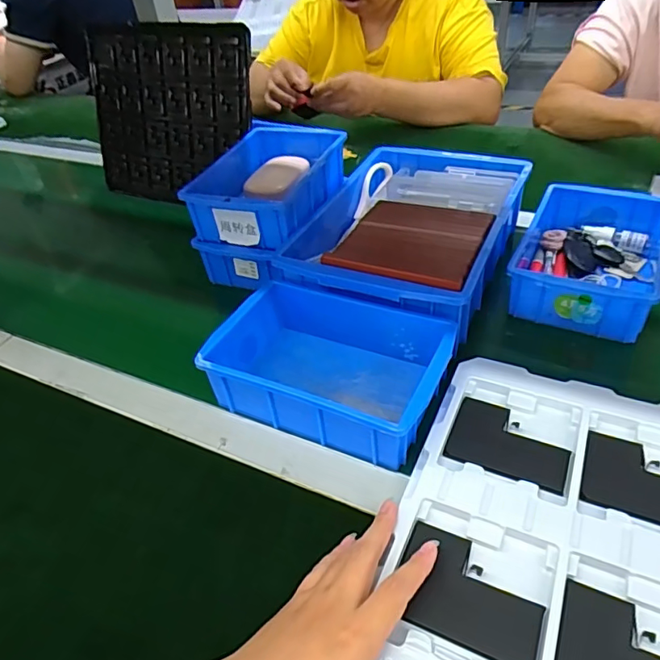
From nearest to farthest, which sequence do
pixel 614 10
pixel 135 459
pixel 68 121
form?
1. pixel 135 459
2. pixel 614 10
3. pixel 68 121

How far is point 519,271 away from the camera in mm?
525

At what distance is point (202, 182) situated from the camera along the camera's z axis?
0.624 metres

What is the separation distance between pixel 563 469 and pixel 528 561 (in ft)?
0.279

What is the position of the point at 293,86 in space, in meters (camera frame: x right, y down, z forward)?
(-0.066, -0.440, 0.943)

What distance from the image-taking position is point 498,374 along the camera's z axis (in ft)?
1.552

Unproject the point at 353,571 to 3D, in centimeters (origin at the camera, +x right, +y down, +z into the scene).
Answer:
(1.5, 15.3, 33.0)

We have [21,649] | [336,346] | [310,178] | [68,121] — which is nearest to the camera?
[21,649]

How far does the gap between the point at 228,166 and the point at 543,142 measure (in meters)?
0.546

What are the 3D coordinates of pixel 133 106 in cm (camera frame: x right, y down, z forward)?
(-32.2, -36.7, 85.7)

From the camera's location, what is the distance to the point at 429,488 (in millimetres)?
390

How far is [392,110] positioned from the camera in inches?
37.57

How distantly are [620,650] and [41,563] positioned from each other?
406 mm

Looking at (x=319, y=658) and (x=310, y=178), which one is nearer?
(x=319, y=658)

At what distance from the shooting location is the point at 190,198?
595 millimetres

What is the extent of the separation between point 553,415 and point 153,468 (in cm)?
34.5

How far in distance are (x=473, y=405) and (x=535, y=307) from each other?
15.0cm

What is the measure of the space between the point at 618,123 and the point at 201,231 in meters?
0.639

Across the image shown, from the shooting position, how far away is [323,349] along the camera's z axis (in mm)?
548

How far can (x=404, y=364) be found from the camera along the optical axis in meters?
0.520

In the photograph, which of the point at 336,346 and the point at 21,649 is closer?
the point at 21,649

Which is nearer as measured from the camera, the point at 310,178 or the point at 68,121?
the point at 310,178

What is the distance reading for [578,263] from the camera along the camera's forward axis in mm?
597
